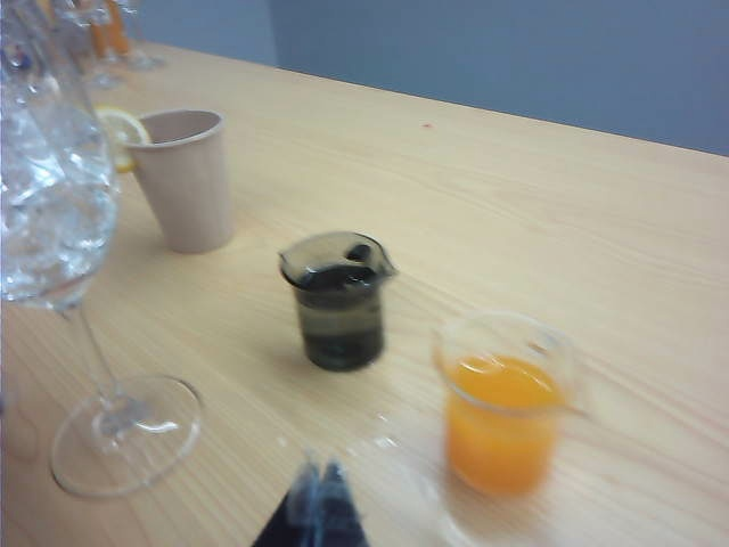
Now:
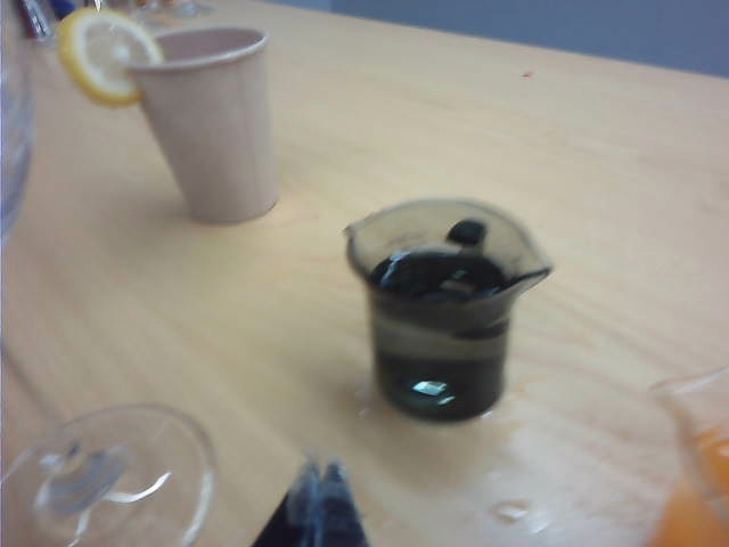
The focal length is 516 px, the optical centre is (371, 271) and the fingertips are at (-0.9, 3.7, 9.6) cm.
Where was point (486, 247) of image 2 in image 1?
[369, 261]
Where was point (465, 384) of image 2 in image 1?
[357, 346]
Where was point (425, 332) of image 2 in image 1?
[331, 315]
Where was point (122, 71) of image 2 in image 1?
[123, 149]
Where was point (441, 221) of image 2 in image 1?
[341, 246]
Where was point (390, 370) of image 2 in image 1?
[312, 343]
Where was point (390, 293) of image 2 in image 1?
[308, 292]
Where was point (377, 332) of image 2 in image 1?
[303, 319]
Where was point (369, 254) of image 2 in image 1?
[296, 269]
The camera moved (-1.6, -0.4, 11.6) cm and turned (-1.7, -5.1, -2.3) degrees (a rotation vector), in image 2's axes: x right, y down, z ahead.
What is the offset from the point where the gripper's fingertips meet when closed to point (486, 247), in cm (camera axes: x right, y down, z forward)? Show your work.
Same point in image 1: (369, 261)
Lens distortion: small
Without the rotation = (369, 261) rotated by (1.7, 5.1, 2.3) degrees = (416, 246)
Shift in x = 416 − 486 = -70 px
Pixels from centre = 416 − 371 = 45 px
Depth = (focal length × move right − pixels from centre × move ahead) / shift = (516 × (-1.6) − 45 × 11.6) / (-70) = (-825.6 − 522) / (-70) = -1347.6 / (-70) = 19.3 cm
Right of the camera = (x − centre x) × depth / focal length = (486 − 371) × 19.3 / 516 = 4.3 cm
Down from the camera = (y − centre y) × depth / focal length = (247 − 271) × 19.3 / 516 = -0.9 cm
From the fingertips = (right, down, depth) − fingertips = (4.3, -0.9, 19.3) − (-0.9, 3.7, 9.6) = (5.2, -4.6, 9.7) cm
Between the fingers? no
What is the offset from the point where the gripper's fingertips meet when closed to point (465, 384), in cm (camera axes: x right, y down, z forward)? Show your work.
Same point in image 1: (357, 346)
Lens distortion: small
Without the rotation = (357, 346) rotated by (1.7, 5.1, 2.3) degrees = (400, 331)
Shift in x = 400 − 465 = -65 px
Pixels from centre = 400 − 371 = 29 px
Depth = (focal length × move right − pixels from centre × move ahead) / shift = (516 × (-1.6) − 29 × 11.6) / (-65) = (-825.6 − 336.4) / (-65) = -1162 / (-65) = 17.9 cm
Right of the camera = (x − centre x) × depth / focal length = (465 − 371) × 17.9 / 516 = 3.3 cm
Down from the camera = (y − centre y) × depth / focal length = (384 − 271) × 17.9 / 516 = 3.9 cm
From the fingertips = (right, down, depth) − fingertips = (3.3, 3.9, 17.9) − (-0.9, 3.7, 9.6) = (4.2, 0.2, 8.3) cm
Between the fingers? no
